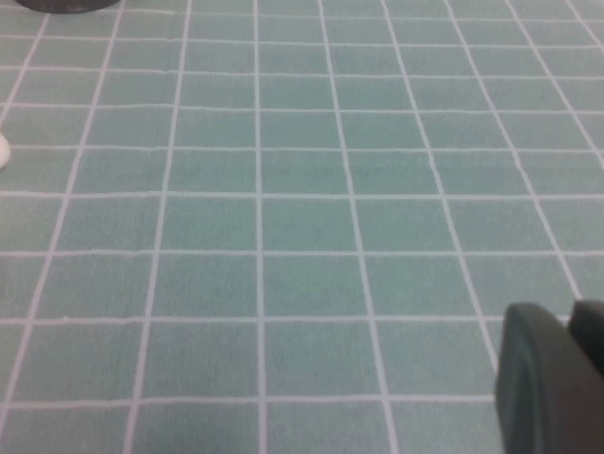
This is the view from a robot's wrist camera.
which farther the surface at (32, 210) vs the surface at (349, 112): surface at (349, 112)
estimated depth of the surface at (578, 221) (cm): 35.0
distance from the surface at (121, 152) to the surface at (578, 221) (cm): 23.7
